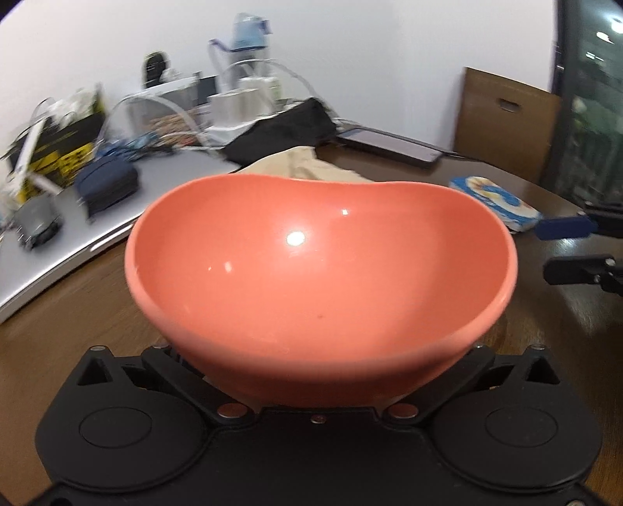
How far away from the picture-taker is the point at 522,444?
3.8cm

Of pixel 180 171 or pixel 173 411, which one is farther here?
pixel 180 171

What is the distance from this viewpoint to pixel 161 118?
451 mm

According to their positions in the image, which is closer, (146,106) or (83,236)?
(83,236)

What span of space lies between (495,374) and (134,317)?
0.687ft

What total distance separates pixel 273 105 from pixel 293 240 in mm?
490

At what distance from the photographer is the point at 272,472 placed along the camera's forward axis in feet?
0.134

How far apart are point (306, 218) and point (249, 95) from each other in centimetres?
45.0

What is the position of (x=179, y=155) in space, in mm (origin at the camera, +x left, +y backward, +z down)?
(214, -383, -151)

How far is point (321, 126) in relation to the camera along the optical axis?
0.426 metres

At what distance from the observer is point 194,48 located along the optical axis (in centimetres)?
51.4

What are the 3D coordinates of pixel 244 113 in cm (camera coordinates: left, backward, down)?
(14.3, -49.0, -27.1)

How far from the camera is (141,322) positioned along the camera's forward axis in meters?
0.164

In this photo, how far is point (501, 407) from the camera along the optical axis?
5.1 cm

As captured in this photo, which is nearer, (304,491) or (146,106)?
(304,491)

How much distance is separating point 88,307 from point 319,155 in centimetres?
36.8

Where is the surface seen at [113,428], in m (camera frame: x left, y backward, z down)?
(0.046, -0.043, 0.039)

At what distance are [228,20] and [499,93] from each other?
48.67 inches

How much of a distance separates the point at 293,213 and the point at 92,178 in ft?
0.999

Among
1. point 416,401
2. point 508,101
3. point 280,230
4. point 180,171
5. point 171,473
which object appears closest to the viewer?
point 171,473

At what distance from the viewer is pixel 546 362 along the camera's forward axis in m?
0.066

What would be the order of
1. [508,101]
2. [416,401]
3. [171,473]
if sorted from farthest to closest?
[508,101]
[416,401]
[171,473]

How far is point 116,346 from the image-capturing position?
14.5cm
